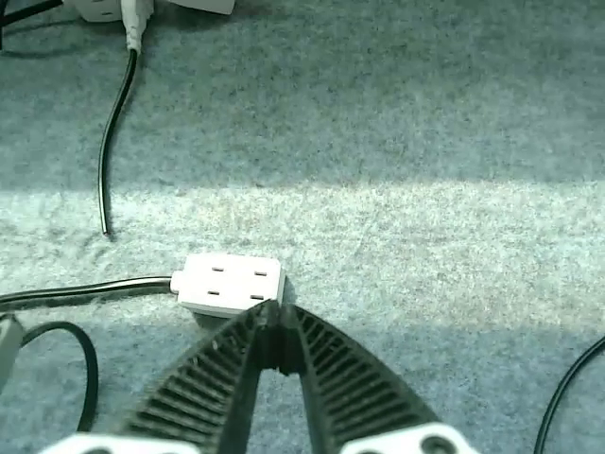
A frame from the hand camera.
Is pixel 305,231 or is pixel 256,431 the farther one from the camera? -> Pixel 305,231.
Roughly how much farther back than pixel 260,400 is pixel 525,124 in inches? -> 2.3in.
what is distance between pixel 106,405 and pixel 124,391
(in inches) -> 0.4in.
